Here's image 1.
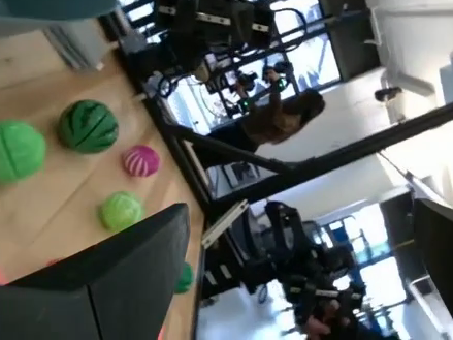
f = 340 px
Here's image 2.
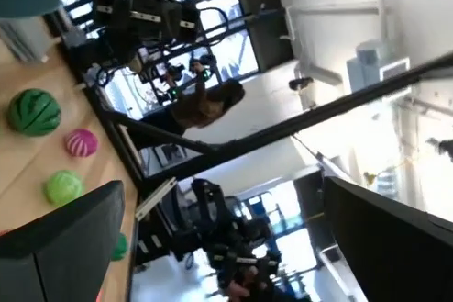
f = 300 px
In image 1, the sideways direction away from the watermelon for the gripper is right.
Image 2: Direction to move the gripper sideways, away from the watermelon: right.
